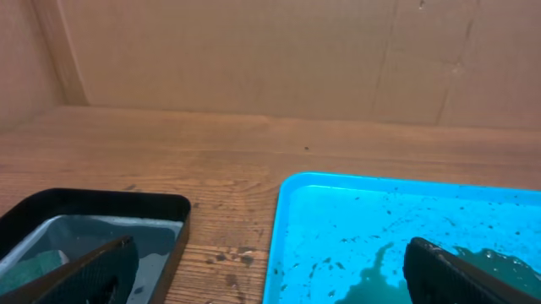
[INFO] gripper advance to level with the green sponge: 9.8 cm
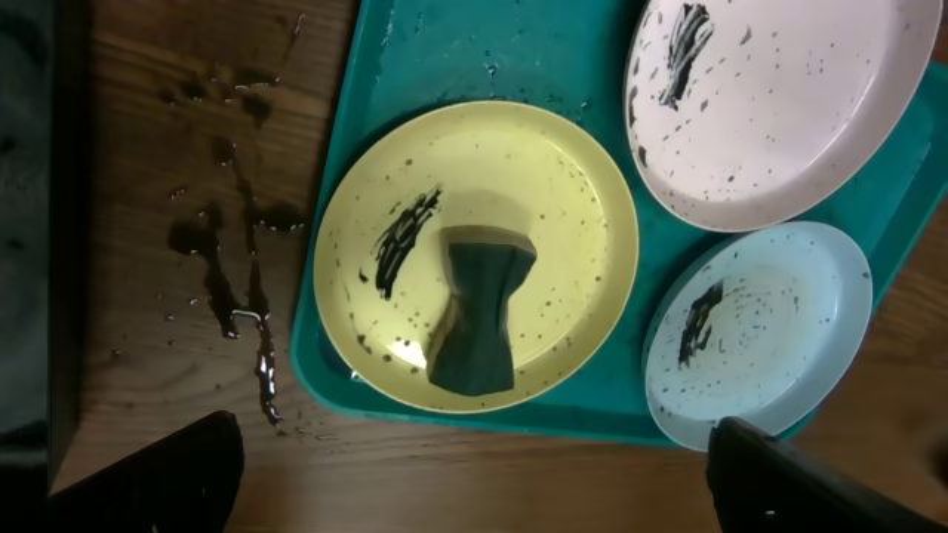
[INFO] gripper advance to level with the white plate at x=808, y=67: 23.6 cm
